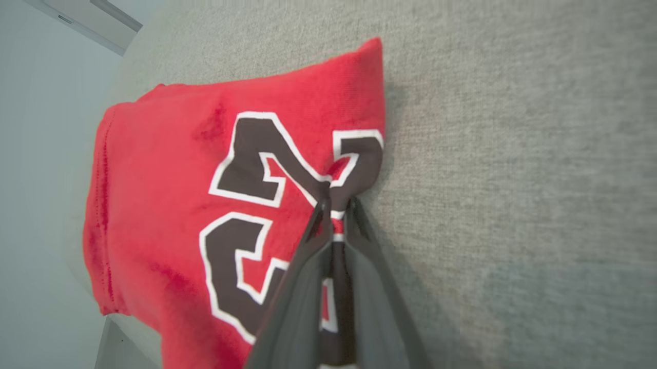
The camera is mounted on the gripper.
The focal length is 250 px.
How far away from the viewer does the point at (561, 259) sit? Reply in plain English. 6.9 cm from the camera.
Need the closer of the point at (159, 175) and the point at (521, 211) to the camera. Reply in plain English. The point at (521, 211).
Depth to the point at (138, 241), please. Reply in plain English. About 15.0 cm from the camera.
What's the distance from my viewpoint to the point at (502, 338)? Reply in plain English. Close to 7.3 cm.
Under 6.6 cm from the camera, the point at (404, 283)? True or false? False
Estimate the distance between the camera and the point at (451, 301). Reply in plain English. Roughly 8.1 cm from the viewpoint.
